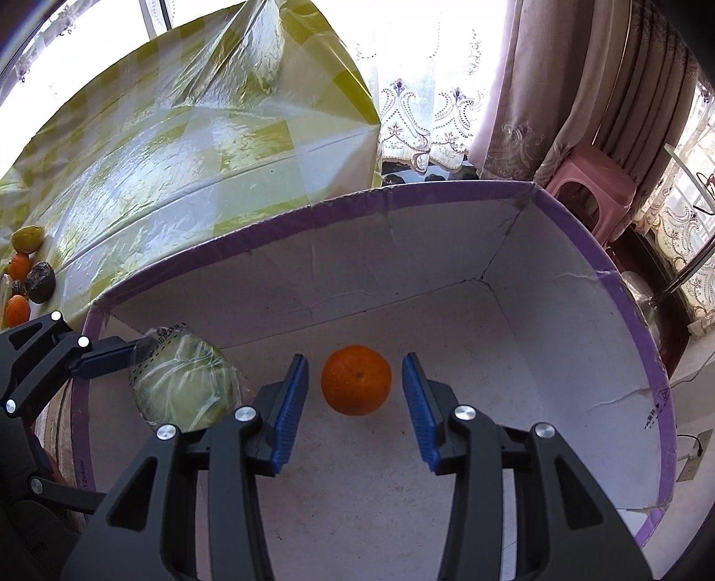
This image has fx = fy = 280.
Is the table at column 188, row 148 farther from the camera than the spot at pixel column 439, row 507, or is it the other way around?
table at column 188, row 148
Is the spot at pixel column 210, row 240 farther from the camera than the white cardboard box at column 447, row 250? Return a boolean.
false
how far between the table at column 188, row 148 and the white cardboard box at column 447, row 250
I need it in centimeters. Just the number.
24.7
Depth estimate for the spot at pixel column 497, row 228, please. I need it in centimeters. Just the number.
17.3
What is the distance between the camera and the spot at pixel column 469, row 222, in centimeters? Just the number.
16.4
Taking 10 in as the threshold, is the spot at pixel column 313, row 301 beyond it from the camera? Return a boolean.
false
